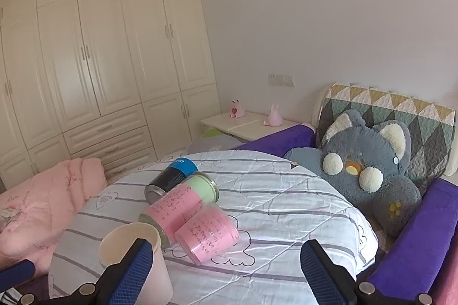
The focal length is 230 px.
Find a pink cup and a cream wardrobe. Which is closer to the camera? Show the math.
Pink cup: pixel (209, 232), depth ≈ 28.5 cm
Cream wardrobe: pixel (91, 56), depth ≈ 150.8 cm
Compare the depths: 28.5 < 150.8
Closer to the camera: pink cup
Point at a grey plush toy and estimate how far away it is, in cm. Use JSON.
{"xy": [363, 162], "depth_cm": 73.6}
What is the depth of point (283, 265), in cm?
27.4
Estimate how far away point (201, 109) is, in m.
2.257
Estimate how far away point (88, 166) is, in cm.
136.0
